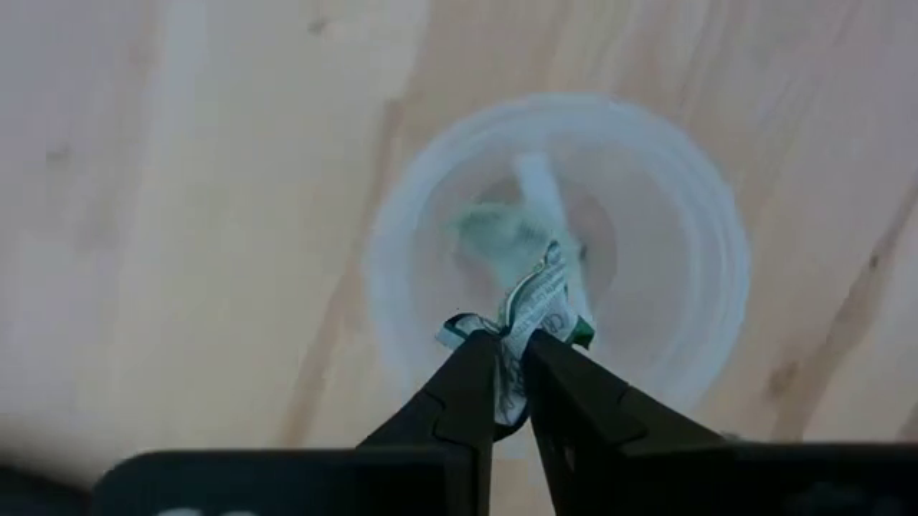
**Question:** What depth does the camera see the crumpled packet located at (534, 318) at?
A. 4.2 in
B. 2.3 in
C. 7.5 in
D. 1.3 in
**Answer:** A.

**Question:** how to center the jaws on the crumpled packet located at (534, 318)? left or right, up or down, how much
**Answer:** Right by 0.2 in, up by 0.3 in.

